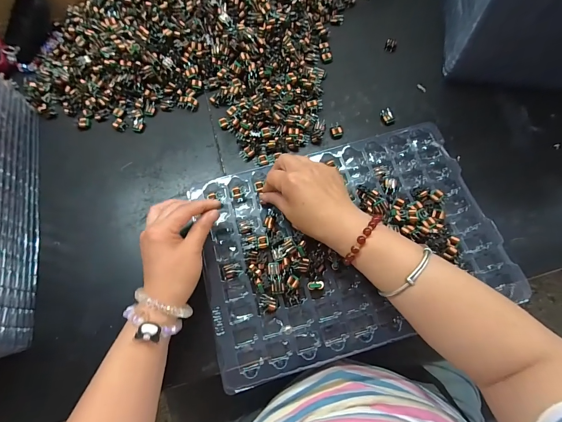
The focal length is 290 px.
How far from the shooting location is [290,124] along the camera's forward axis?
0.394 m

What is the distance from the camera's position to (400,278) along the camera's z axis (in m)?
0.267

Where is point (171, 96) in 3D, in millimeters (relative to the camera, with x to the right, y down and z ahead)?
(-162, -169, 433)

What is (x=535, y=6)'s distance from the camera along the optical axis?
1.071 ft

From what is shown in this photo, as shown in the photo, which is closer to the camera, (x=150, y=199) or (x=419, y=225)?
(x=419, y=225)

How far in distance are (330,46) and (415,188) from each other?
0.268 metres

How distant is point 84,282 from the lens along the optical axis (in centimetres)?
35.3

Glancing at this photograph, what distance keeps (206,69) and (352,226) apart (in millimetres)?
323

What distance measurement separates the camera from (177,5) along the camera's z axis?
431 mm

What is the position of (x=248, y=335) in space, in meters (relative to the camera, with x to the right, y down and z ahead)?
(-0.036, 0.139, 0.324)

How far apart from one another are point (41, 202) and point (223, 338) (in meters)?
0.312

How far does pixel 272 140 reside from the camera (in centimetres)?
39.6

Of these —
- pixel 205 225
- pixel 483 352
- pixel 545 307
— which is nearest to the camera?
pixel 483 352

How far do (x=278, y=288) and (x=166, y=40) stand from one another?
377 millimetres

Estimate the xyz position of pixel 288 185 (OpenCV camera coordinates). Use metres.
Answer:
(0.007, -0.026, 0.298)

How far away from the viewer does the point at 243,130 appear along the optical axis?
1.342 ft

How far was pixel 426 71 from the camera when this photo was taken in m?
0.435

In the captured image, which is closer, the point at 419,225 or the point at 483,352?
the point at 483,352

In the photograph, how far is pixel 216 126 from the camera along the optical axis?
1.387 feet

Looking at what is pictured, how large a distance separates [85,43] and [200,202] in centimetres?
31.5

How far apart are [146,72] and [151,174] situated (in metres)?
0.152

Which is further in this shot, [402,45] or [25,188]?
[402,45]

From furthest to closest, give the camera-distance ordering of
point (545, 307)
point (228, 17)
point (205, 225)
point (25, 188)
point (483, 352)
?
point (545, 307) > point (228, 17) > point (25, 188) > point (205, 225) > point (483, 352)
